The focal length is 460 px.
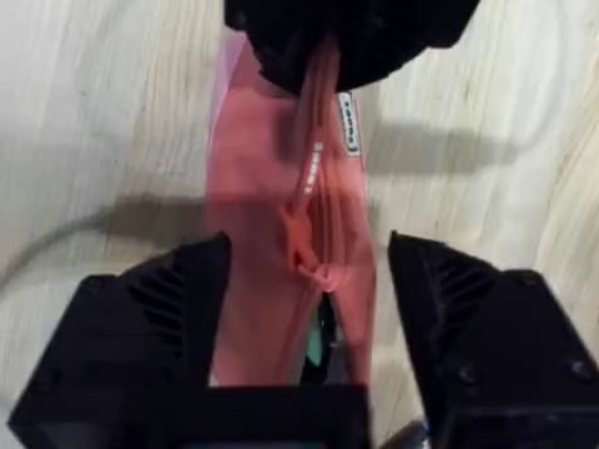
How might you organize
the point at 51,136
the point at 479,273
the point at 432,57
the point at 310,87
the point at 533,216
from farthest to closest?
1. the point at 533,216
2. the point at 432,57
3. the point at 51,136
4. the point at 310,87
5. the point at 479,273

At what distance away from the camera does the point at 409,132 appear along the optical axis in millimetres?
288

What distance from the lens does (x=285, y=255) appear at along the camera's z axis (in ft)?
0.700

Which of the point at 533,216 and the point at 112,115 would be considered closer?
the point at 112,115

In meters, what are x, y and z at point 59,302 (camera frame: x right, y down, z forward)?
(-0.135, 0.044, 0.260)

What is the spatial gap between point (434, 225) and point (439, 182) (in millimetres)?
28

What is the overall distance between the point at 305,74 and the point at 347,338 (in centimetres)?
12.7

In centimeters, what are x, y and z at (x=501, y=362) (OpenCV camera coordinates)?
(5.0, 3.4, 11.2)

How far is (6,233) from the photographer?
0.251m

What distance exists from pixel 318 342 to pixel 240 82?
13.5 cm

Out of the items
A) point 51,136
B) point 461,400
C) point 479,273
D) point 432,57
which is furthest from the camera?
point 432,57

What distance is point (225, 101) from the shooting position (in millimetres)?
231

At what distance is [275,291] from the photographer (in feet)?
0.728

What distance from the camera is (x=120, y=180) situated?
10.21 inches

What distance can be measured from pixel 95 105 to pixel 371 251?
0.170 metres

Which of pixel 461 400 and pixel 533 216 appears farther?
pixel 533 216

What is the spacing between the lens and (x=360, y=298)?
8.75 inches

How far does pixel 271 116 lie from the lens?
0.214m

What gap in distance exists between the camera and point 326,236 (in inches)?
7.63

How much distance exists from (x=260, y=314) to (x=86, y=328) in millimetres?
111

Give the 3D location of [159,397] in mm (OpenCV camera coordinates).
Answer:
(-31, 39, 103)

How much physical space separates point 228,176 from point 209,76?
0.071 meters

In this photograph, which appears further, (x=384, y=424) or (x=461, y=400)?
(x=384, y=424)
